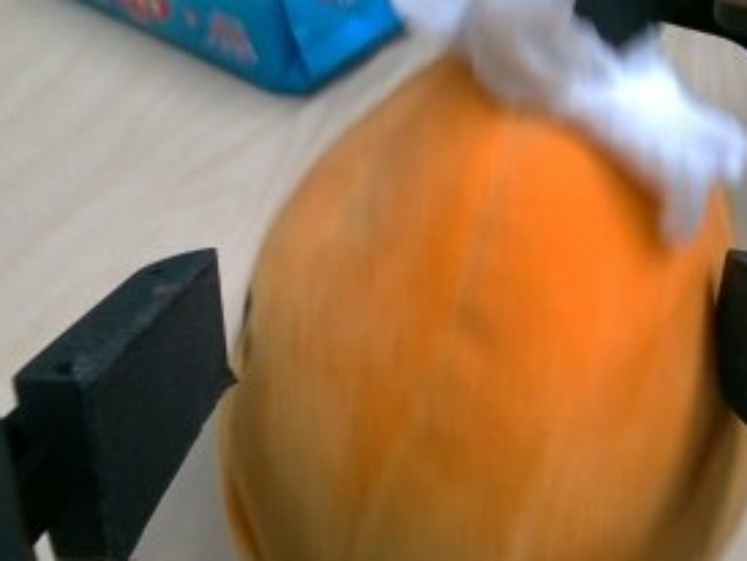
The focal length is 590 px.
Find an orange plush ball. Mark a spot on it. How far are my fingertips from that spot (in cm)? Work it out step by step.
Where the fingertips would meet: at (464, 279), depth ≈ 11.4 cm
Orange plush ball: at (475, 418), depth ≈ 8.3 cm
Forward = object depth − fingertip depth = 8.3 − 11.4 = -3.1 cm
Right of the fingertips ≈ -0.1 cm
Down from the fingertips ≈ 1.8 cm
Distance = √(forward² + right² + down²) = √((-3.1)² + (-0.1)² + 1.8²) = 3.6 cm
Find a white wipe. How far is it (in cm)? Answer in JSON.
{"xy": [489, 1], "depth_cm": 9.3}
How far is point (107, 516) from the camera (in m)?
0.064
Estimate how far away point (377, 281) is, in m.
0.093
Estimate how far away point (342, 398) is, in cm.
9.1
